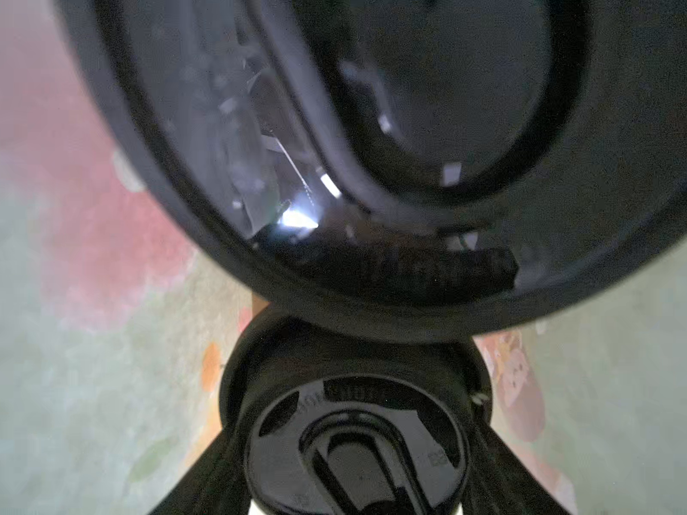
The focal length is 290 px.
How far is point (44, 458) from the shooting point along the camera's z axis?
0.449 ft

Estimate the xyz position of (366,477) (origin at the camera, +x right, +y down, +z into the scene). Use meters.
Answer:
(0.006, 0.051, 0.073)

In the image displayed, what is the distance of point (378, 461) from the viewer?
0.240ft

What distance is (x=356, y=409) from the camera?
0.224ft

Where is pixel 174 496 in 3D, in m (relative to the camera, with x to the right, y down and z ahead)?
(-0.034, 0.045, 0.061)

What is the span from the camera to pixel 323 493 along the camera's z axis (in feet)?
0.247

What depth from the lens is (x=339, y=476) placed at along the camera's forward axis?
0.242ft

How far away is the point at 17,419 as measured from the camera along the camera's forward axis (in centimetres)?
12.8

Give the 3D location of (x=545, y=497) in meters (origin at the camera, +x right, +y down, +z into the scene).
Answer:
(0.041, 0.046, 0.058)

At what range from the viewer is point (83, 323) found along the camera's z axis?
13.5 cm

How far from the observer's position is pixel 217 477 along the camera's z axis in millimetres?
65

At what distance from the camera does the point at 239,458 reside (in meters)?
0.072
